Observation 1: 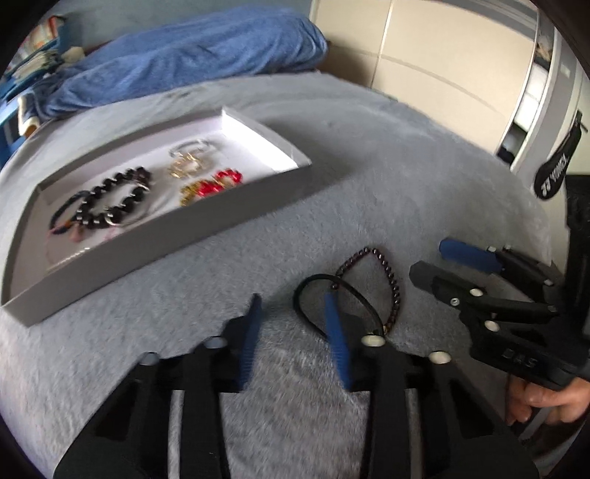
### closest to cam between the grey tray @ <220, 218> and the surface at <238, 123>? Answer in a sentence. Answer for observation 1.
Measured from the camera, the closer of the grey tray @ <220, 218> and the surface at <238, 123> is the grey tray @ <220, 218>.

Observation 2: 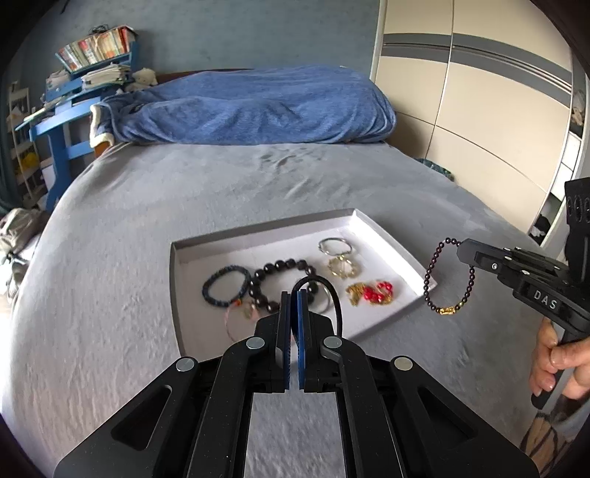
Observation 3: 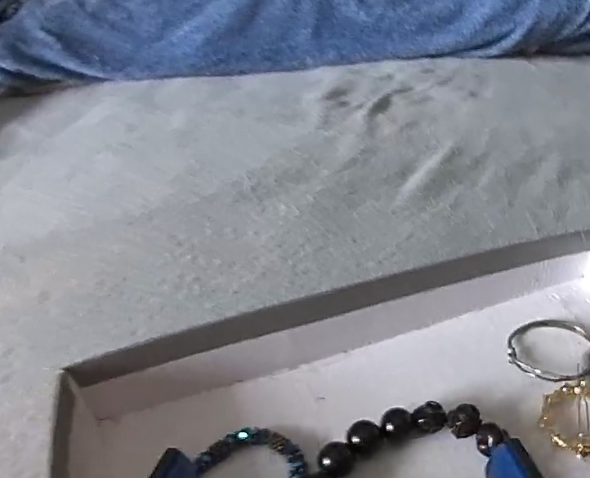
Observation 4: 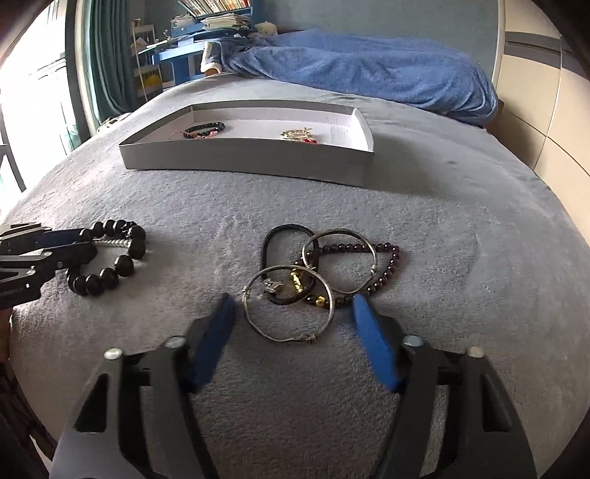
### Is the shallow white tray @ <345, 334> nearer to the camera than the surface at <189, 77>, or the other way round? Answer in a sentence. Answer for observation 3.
In the depth comparison of the surface at <189, 77> and the shallow white tray @ <345, 334>, the closer one is the shallow white tray @ <345, 334>.

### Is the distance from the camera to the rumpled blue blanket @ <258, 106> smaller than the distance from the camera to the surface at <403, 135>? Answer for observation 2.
yes

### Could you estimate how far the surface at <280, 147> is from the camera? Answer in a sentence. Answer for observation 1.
The picture puts the surface at <280, 147> at a depth of 208 mm.

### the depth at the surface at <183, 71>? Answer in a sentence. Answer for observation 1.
Relative to the camera, the surface at <183, 71> sits at a depth of 595 mm.

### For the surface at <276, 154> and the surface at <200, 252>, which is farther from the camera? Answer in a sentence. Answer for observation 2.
Looking at the surface at <276, 154> and the surface at <200, 252>, the one further back is the surface at <276, 154>.

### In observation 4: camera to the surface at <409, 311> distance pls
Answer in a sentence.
The depth of the surface at <409, 311> is 114 mm.

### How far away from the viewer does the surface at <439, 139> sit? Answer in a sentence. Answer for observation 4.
From the look of it, the surface at <439, 139> is 377 mm from the camera.

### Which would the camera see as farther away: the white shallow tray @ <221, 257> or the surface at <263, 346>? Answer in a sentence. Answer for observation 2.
Of the white shallow tray @ <221, 257> and the surface at <263, 346>, the more remote from the camera is the white shallow tray @ <221, 257>.

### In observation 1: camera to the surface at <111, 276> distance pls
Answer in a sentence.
The surface at <111, 276> is at a depth of 119 mm.

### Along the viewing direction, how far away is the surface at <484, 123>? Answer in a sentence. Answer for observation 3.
From where the picture was taken, the surface at <484, 123> is about 505 mm away.

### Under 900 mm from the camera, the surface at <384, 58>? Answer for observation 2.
no

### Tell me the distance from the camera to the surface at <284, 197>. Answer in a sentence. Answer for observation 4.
The distance from the camera to the surface at <284, 197> is 186 mm.

